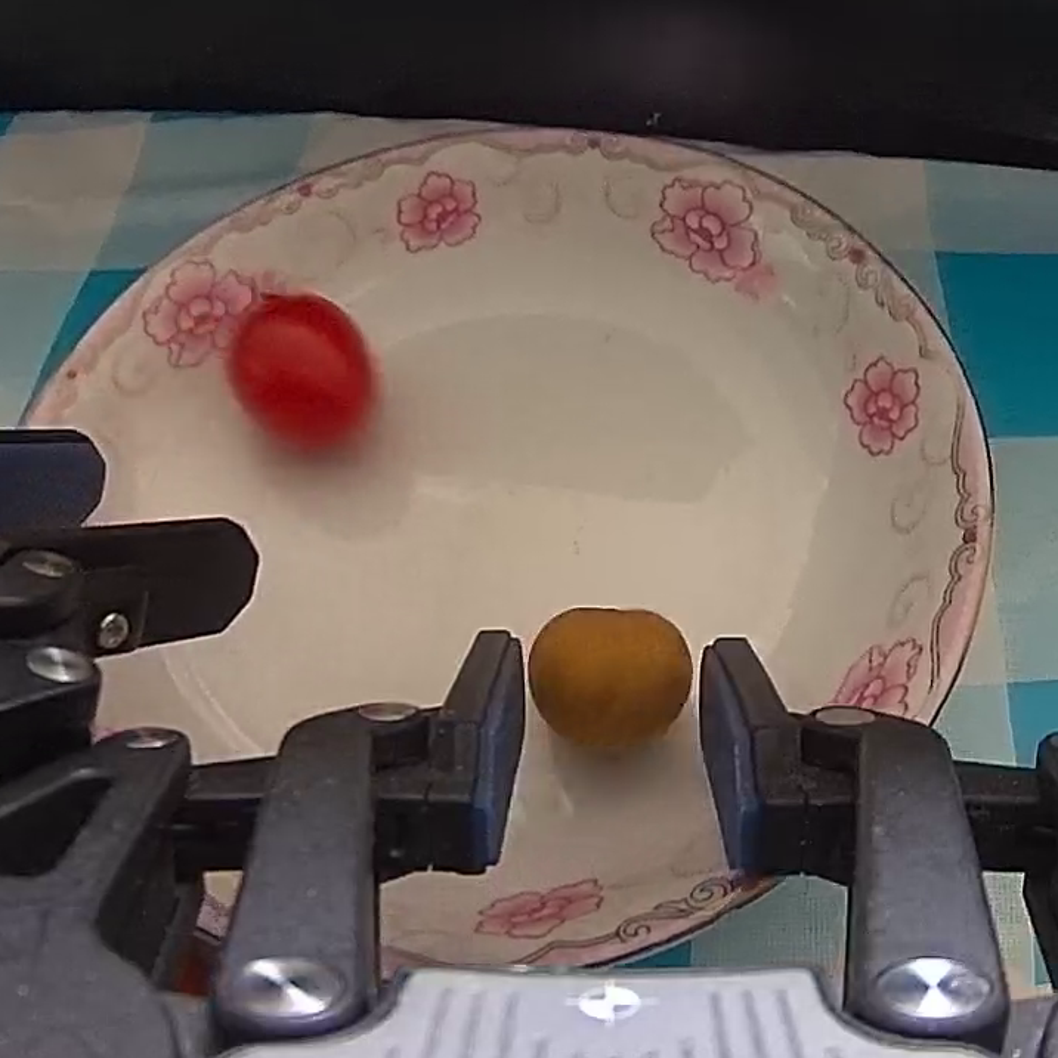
Need depth of the red tomato at [297, 362] from the camera.
1: 62.7 centimeters
2: 29.6 centimeters
3: 43.1 centimeters
4: 20.3 centimeters

4

Am I right that the red tomato at [297, 362] is wider than 1 centimeter?
1: No
2: Yes

2

The white floral plate at [658, 383] from the tan round fruit at [609, 670], distance?
1: 9.3 centimeters
2: 16.5 centimeters

1

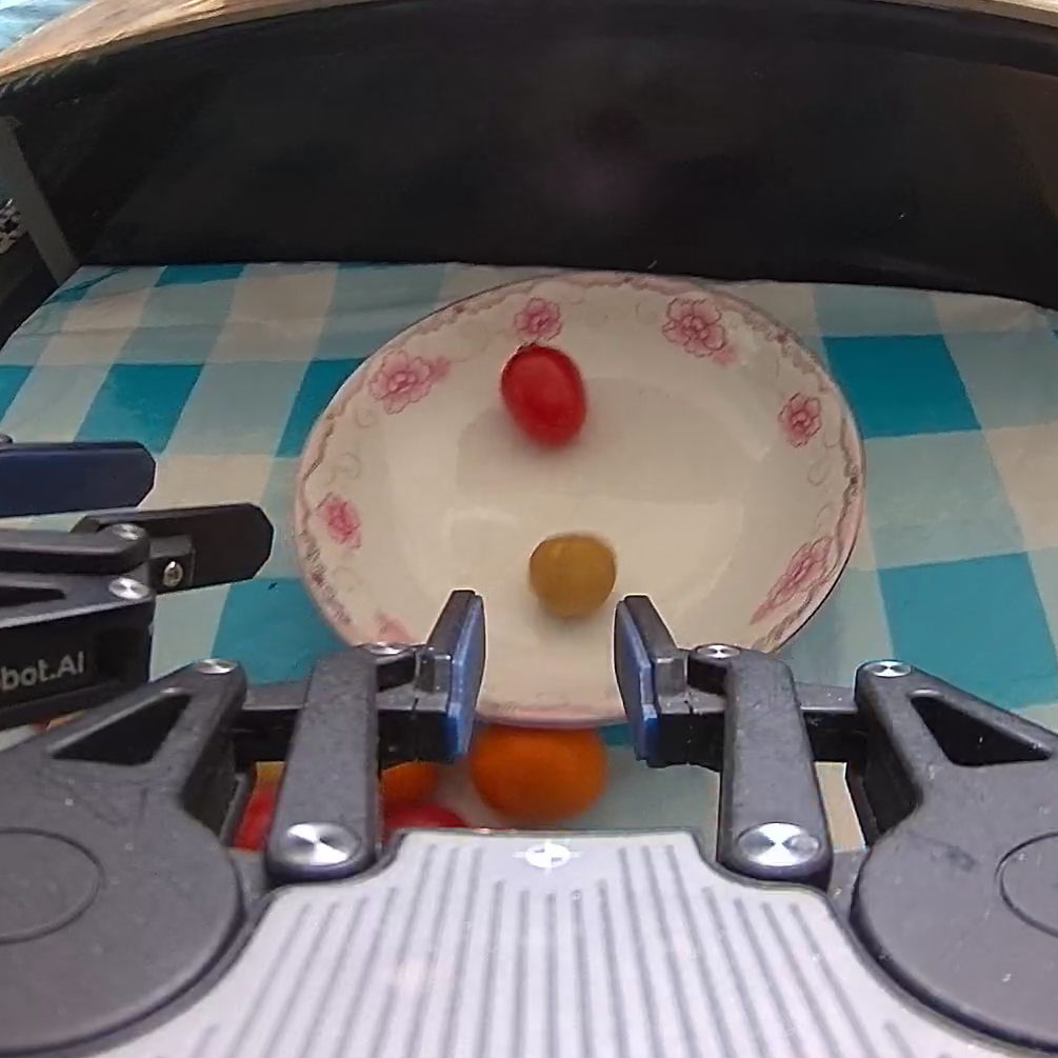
Need depth of the white floral plate at [711, 461] from the camera.
1: 26.3 centimeters
2: 83.3 centimeters
3: 46.8 centimeters

1

The white floral plate at [711, 461] from the blue checked cloth at [1026, 556], distance?
1: 5.4 centimeters
2: 11.5 centimeters
3: 3.7 centimeters
4: 7.9 centimeters

2

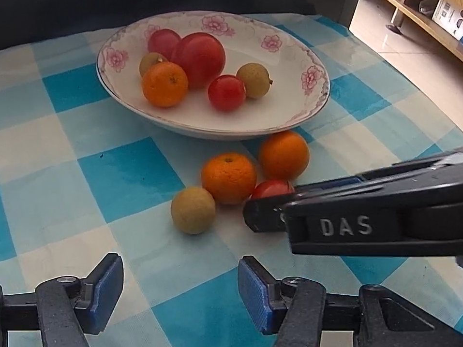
Need depth of the small red tomato at [228, 90] from the camera.
1: 25.2 centimeters
2: 54.4 centimeters

1

The white floral plate at [298, 94] from the small red tomato at [228, 90], distance?
1: 1.9 centimeters
2: 6.4 centimeters
3: 11.5 centimeters
4: 3.5 centimeters

2

